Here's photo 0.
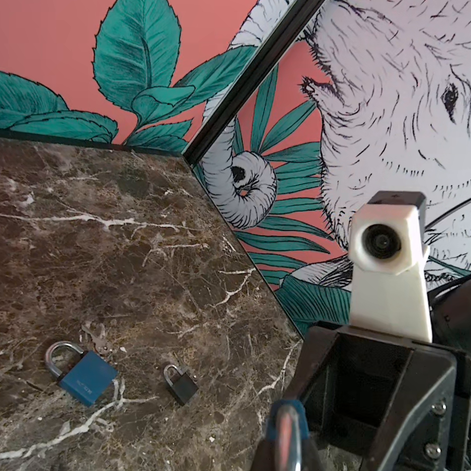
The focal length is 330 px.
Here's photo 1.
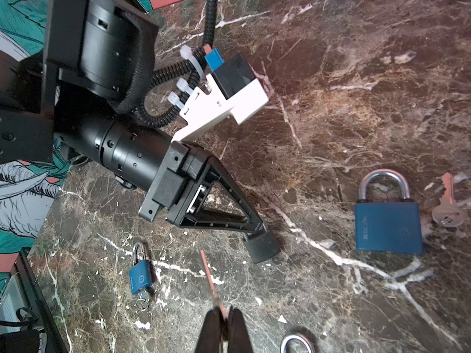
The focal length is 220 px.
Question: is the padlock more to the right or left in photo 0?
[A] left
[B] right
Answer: A

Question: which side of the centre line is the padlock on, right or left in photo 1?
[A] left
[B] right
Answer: B

